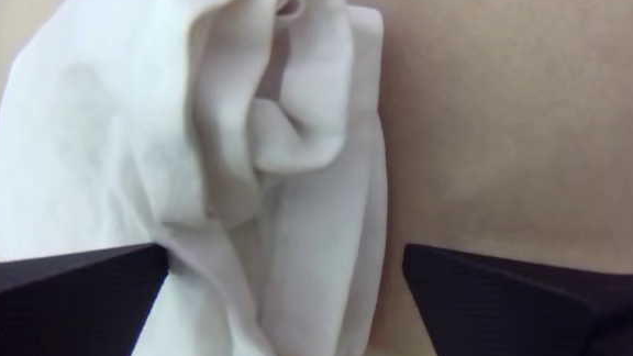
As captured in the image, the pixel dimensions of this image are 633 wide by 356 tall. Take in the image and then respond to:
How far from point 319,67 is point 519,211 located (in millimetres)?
86

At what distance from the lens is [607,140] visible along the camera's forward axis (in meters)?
0.10

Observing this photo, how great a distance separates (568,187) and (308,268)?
9.1cm

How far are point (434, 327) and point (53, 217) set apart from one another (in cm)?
13.3

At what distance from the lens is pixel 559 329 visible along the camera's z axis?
0.05 m

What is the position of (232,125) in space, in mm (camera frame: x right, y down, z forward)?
(-16, -10, 72)

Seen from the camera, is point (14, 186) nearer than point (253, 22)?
No

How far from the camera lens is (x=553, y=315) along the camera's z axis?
5.0cm

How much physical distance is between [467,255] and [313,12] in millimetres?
65

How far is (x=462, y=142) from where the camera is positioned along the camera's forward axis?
12.4cm

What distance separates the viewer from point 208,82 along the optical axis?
0.230ft

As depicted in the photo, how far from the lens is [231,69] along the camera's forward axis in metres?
0.07

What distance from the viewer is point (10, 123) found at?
11.9 centimetres

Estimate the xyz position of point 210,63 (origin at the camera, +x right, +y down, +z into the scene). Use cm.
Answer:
(-2.1, -2.3, 7.0)

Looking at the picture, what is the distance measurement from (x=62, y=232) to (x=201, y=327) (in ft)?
0.22

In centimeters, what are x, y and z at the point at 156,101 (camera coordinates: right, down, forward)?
(-3.2, -1.5, 6.9)

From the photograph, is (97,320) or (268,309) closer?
(97,320)

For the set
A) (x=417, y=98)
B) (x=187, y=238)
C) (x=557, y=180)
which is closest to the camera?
(x=187, y=238)

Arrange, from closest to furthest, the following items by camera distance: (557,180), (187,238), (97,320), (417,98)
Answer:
1. (97,320)
2. (187,238)
3. (557,180)
4. (417,98)

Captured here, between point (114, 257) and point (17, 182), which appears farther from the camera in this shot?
point (17, 182)

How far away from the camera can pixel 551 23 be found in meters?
0.10

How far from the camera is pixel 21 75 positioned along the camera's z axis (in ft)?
0.37
